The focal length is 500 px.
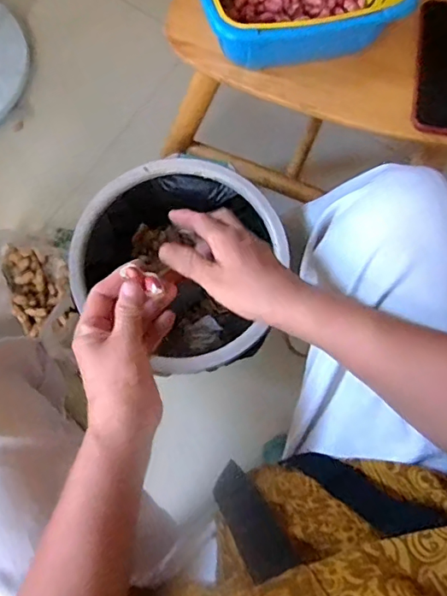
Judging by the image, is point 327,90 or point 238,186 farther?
point 238,186

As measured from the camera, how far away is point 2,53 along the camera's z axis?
0.927m

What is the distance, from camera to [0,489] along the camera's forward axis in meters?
0.379

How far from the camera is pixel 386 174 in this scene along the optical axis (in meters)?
0.440

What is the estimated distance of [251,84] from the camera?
510mm

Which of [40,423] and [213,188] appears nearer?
[40,423]

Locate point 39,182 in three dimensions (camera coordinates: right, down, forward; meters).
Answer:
(-0.349, -0.220, 0.914)

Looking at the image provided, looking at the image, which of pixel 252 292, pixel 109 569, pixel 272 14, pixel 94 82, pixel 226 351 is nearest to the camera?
pixel 109 569

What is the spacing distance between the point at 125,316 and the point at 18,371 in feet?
0.443

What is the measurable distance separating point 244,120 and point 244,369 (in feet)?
1.679

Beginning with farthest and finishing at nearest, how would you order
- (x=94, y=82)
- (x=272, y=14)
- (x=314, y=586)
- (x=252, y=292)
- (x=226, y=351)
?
(x=94, y=82) → (x=226, y=351) → (x=272, y=14) → (x=252, y=292) → (x=314, y=586)

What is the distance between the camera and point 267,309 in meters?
0.407

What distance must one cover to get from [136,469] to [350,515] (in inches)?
5.93

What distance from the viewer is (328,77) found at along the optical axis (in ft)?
1.695

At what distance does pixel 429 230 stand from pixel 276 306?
0.142 m

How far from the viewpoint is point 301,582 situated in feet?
0.807

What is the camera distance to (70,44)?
0.976 meters

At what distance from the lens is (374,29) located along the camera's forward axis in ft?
1.479

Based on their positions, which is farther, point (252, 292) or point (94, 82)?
point (94, 82)

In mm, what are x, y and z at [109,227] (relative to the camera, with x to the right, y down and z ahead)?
(-151, -95, 649)

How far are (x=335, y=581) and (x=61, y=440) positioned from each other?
0.269m

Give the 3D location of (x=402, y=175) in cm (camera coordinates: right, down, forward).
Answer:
(15.1, -10.6, 43.0)

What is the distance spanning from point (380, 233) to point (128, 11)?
85.2cm
